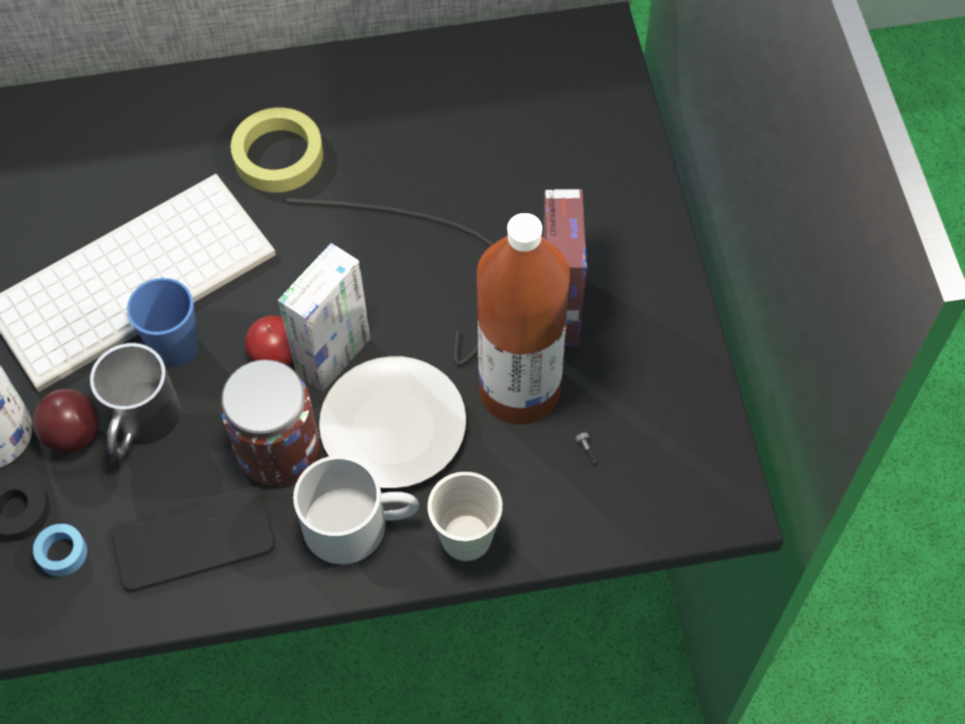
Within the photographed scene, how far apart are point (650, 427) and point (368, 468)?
314 millimetres

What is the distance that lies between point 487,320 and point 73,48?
717 mm

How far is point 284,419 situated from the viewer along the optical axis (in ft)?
4.739

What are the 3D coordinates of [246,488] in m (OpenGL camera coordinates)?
(-0.245, -0.132, -1.539)

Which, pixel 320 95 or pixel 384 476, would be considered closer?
pixel 384 476

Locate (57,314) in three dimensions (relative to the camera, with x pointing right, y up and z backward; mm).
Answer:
(-468, 53, -1634)

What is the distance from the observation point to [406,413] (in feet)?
5.195

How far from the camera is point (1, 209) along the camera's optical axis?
1718mm

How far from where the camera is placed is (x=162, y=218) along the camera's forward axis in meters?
1.691

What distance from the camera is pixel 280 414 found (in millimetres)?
1447

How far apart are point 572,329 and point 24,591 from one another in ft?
2.059

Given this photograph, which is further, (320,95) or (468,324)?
(320,95)

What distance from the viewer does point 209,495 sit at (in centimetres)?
154.4

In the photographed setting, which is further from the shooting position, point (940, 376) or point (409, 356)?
point (940, 376)

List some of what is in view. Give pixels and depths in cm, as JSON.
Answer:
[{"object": "plate", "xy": [394, 419], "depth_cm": 158.0}, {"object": "keyboard", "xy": [106, 270], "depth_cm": 166.0}]

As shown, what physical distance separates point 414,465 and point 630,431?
0.766 feet

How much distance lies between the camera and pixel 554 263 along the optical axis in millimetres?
1370

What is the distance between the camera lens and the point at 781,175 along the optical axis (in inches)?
56.86
